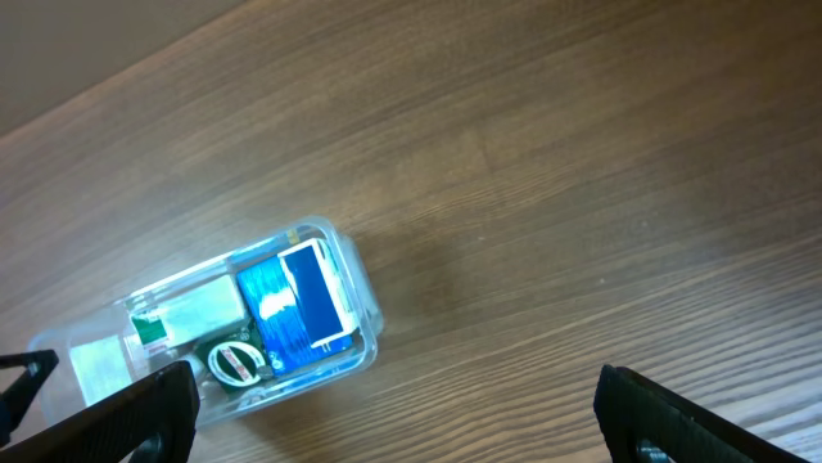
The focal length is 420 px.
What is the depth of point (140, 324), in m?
0.45
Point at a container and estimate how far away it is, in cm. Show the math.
Position in the image: (116, 345)
Endpoints: (176, 274), (235, 417)
Size in pixels = √((235 − 176)² + (417 − 274)²) = 155 px
True size ≈ 17.8 cm
Distance from the camera = focal length × true size ÷ size in pixels = 420 × 17.8 ÷ 155 = 48.2 cm
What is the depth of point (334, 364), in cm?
42.4
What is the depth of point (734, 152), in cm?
38.9
